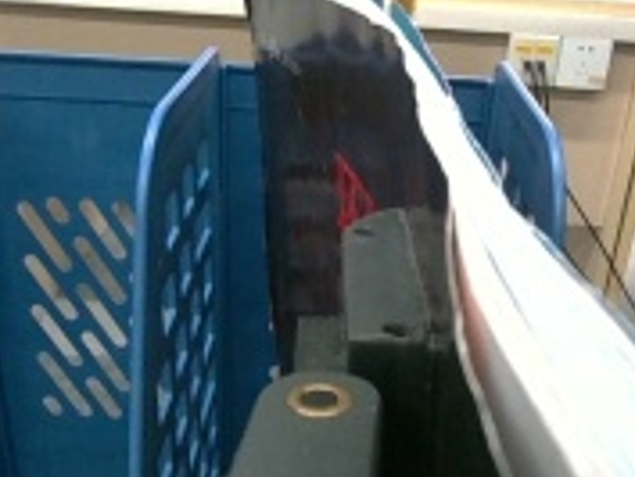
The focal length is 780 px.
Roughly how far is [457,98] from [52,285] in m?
0.146

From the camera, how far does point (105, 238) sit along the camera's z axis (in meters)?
0.255

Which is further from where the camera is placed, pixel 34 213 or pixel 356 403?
pixel 34 213

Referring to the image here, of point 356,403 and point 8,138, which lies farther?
point 8,138

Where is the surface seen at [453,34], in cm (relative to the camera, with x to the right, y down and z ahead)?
(22.9, -34.2, 128.8)

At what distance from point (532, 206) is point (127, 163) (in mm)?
130

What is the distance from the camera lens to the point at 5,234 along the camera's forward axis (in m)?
0.256

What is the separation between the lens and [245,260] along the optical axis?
0.252 meters

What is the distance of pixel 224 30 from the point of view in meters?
1.308

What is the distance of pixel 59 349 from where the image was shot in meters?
0.276

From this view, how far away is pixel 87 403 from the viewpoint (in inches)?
11.24

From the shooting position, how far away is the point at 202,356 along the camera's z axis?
8.98 inches

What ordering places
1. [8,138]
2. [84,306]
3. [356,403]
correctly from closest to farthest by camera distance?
[356,403] < [8,138] < [84,306]

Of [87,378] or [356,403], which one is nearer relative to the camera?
[356,403]

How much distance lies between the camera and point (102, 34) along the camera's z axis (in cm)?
133.3

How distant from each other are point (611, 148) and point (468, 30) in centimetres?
34.5

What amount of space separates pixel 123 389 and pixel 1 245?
66 mm

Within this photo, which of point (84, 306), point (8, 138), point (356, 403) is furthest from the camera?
point (84, 306)

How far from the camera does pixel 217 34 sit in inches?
51.73

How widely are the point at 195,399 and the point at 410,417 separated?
0.150m

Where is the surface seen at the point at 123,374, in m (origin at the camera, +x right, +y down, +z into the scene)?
(-0.068, 0.048, 0.280)

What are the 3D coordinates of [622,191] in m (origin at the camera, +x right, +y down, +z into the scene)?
(0.560, -0.086, 1.404)

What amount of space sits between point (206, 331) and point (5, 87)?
9.4cm
